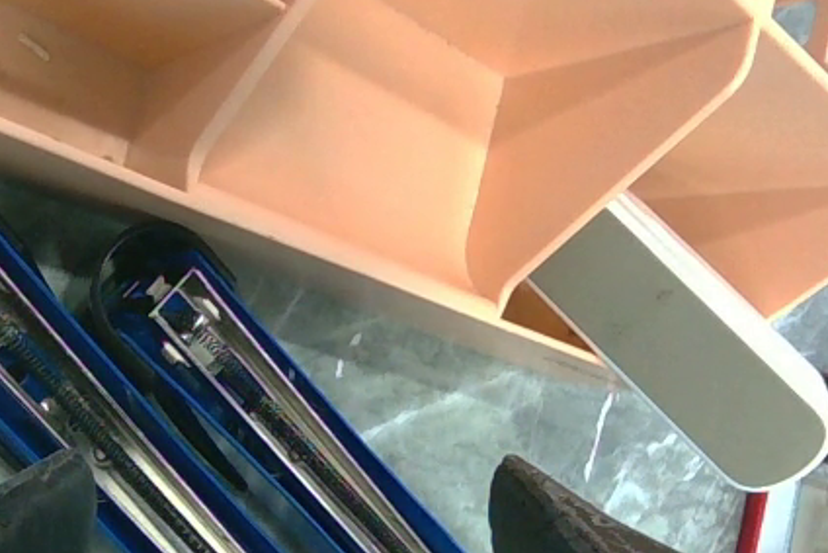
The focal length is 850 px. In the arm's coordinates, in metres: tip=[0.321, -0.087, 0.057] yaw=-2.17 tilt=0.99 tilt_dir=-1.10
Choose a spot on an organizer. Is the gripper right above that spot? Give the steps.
Organizer: at (368, 81)
Going straight down, the gripper lands at: (198, 445)
Error right in the image: about 0.035 m
Error up in the image: about 0.078 m
Image right, in the arm's axes = (cos(yaw), sin(yaw)) = (cos(-2.17), sin(-2.17)) = (-0.564, -0.826)
Image up, in the arm's axes = (-sin(yaw), cos(yaw)) = (0.826, -0.564)
Move = error right * image right + error up * image up = 0.035 * (-0.564, -0.826) + 0.078 * (0.826, -0.564) = (0.045, -0.073) m
Target = tip + move = (0.321, -0.087) + (0.045, -0.073) = (0.366, -0.160) m
Distance to move = sqrt(0.045^2 + (-0.073)^2) = 0.086 m
Lined up (within 0.02 m)? 0.086 >= 0.02, so no
